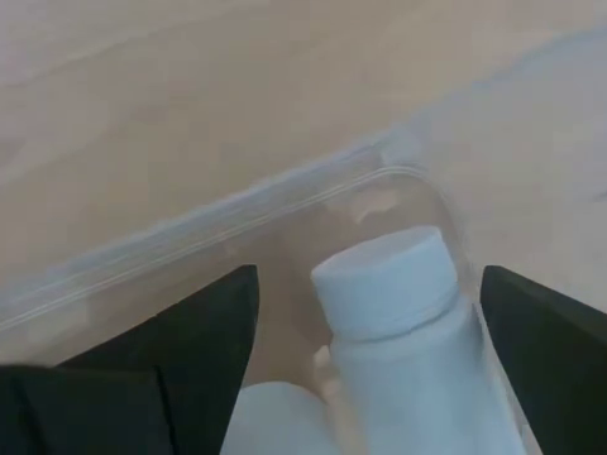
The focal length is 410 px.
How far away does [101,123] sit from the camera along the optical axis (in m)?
0.128

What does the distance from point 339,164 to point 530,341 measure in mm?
78

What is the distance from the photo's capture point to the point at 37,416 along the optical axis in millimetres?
39

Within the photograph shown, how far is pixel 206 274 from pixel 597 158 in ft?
0.474

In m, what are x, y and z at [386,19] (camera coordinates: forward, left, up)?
(0.133, -0.028, 0.069)

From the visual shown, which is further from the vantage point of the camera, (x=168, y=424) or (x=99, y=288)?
(x=99, y=288)

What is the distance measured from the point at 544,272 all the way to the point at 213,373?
123 mm

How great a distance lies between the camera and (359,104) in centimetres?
13.4

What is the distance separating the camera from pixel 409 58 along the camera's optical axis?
134 mm

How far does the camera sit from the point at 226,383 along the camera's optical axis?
86mm

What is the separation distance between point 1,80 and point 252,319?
0.339 feet

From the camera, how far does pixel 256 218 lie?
0.436ft

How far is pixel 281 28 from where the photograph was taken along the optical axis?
0.131m

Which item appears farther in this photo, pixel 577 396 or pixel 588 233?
pixel 588 233

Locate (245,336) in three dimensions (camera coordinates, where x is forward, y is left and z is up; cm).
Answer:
(9.6, 1.3, -2.5)

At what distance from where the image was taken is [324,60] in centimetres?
13.3

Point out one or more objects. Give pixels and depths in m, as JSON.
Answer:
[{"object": "white-capped bottle", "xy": [387, 315], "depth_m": 0.104}]
